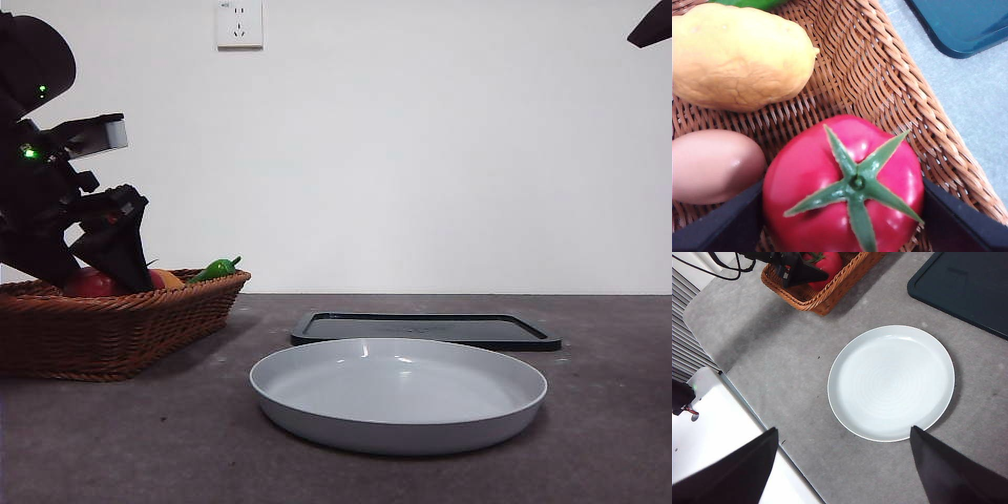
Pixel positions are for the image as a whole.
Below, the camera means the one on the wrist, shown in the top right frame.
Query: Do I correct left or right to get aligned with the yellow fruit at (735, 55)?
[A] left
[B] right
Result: A
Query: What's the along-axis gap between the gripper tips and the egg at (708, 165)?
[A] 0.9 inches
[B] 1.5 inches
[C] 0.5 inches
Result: C
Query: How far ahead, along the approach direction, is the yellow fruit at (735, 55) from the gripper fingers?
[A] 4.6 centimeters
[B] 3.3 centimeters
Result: B
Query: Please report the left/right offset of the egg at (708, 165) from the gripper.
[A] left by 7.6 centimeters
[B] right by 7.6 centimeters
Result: A
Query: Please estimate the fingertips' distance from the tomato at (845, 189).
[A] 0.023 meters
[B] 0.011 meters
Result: A
